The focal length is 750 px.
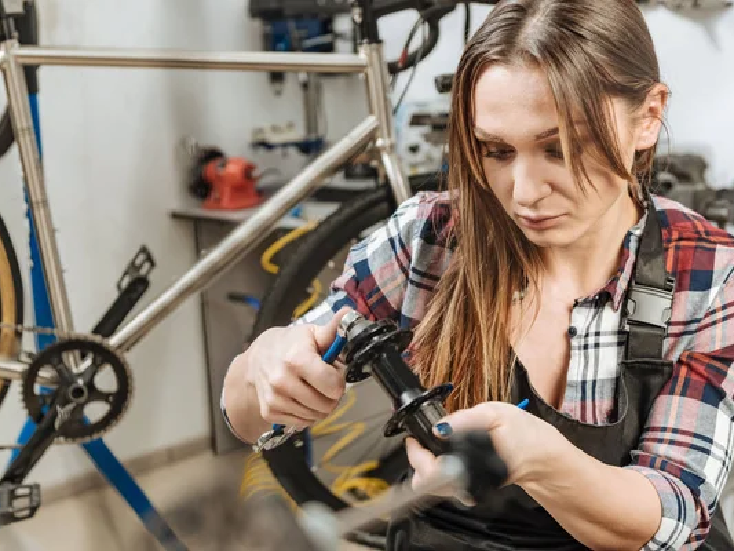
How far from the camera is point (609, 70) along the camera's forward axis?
618 millimetres

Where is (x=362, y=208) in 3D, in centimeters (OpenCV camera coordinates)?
(-1, -11, 127)

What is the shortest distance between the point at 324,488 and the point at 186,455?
578mm

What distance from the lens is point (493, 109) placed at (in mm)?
618

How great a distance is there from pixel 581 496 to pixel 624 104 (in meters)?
0.33

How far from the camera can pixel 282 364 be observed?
22.5 inches

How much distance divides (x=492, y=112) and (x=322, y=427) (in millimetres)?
966

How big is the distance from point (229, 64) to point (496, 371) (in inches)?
28.0

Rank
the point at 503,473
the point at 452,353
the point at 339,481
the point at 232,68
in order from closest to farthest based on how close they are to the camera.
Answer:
the point at 503,473 → the point at 452,353 → the point at 232,68 → the point at 339,481

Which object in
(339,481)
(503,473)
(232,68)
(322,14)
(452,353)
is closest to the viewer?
(503,473)

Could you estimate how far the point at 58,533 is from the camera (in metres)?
1.32

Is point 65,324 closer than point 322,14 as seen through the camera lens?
Yes

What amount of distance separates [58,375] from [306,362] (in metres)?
0.77

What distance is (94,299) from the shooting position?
1680 millimetres

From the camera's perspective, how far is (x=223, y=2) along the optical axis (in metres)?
1.80

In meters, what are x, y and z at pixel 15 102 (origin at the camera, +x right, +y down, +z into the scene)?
(-0.53, -0.26, 1.12)

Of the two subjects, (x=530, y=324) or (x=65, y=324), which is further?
(x=65, y=324)

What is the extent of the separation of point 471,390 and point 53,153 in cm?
121

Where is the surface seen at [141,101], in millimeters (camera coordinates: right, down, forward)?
(-515, -398, 1705)

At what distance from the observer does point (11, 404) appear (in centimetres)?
156

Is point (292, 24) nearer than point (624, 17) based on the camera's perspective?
No

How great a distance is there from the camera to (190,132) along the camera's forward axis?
1.80 metres

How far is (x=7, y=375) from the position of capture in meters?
1.17
